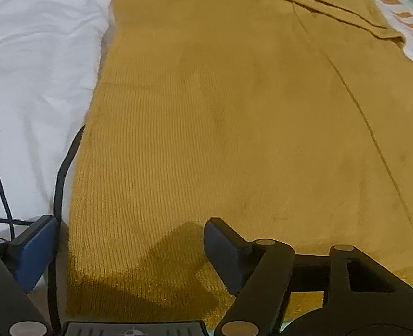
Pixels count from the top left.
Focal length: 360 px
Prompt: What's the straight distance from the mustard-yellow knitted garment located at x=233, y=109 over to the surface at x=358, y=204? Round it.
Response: Approx. 10 cm.

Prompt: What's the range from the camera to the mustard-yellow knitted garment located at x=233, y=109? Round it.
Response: Approx. 22 cm.

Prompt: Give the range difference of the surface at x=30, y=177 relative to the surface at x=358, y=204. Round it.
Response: Approx. -7 cm.

